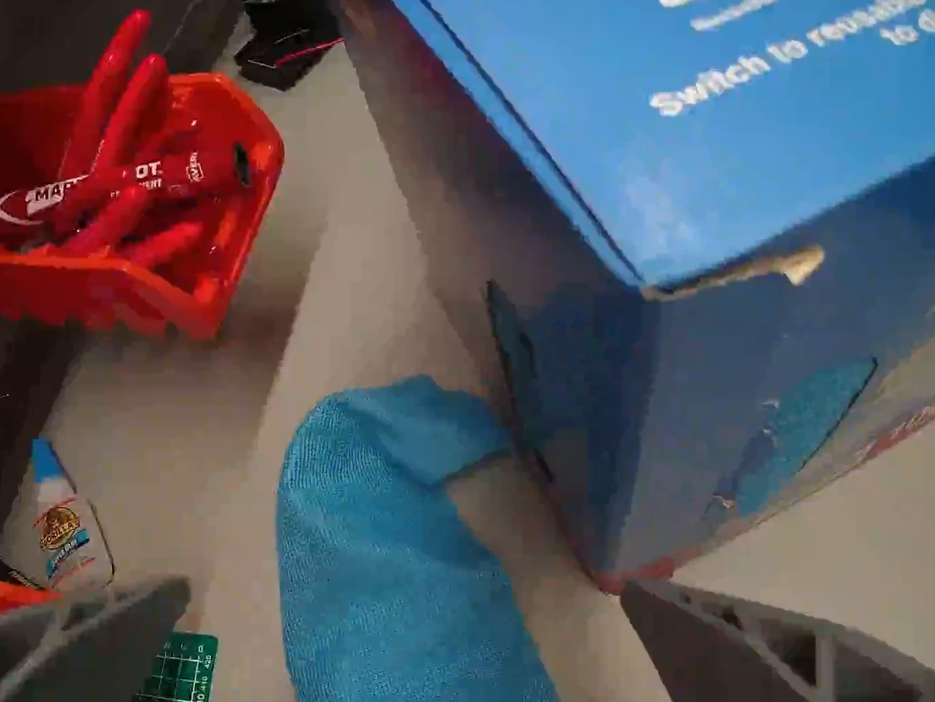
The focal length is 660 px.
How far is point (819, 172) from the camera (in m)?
0.084
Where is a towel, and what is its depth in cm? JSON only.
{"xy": [410, 656], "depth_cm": 29.2}
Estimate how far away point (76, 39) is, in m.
0.372
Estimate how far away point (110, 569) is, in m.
0.357
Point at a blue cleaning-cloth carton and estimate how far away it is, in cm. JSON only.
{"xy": [803, 63], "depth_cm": 9.3}
